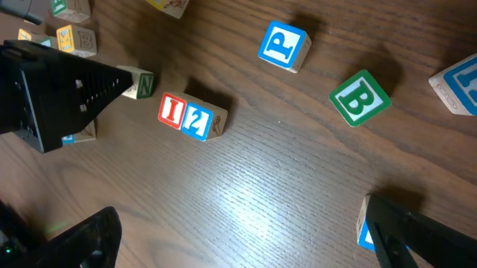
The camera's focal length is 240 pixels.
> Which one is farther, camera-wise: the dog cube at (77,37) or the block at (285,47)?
The dog cube is further.
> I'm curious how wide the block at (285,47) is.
Something like 36 millimetres.
